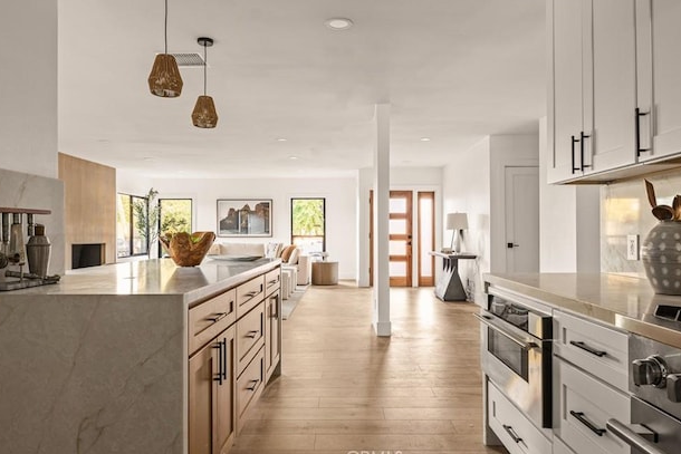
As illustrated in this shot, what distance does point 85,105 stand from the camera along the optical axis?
5.30 m

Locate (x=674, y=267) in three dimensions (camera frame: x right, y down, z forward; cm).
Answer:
(111, 13, 168)

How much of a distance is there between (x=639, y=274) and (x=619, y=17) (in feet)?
3.84

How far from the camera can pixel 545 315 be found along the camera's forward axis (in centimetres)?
181

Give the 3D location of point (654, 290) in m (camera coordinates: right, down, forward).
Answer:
(1.10, 0.22, 1.77)

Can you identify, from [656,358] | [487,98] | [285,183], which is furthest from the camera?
[285,183]

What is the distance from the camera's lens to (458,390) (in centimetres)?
348

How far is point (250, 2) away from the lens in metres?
2.95

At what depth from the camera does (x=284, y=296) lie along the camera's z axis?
816 centimetres

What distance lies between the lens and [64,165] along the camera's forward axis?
327 inches

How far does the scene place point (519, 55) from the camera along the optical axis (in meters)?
3.83

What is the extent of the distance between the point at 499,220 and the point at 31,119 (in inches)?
235

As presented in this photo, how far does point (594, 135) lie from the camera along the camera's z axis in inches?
83.3

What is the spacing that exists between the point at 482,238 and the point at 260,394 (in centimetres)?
507

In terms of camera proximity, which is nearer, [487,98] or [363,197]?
[487,98]

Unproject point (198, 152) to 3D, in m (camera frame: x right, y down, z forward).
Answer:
(-2.35, -1.24, 8.36)

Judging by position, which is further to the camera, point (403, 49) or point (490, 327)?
point (403, 49)

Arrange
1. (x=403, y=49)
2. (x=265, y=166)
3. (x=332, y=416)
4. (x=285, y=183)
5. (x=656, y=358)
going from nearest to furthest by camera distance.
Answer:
1. (x=656, y=358)
2. (x=332, y=416)
3. (x=403, y=49)
4. (x=265, y=166)
5. (x=285, y=183)

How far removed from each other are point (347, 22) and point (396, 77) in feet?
4.04

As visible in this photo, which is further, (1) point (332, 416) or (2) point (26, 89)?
(1) point (332, 416)

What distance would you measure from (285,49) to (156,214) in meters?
9.29

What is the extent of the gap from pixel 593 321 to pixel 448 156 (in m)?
7.55

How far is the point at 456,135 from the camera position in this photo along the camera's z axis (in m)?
6.97
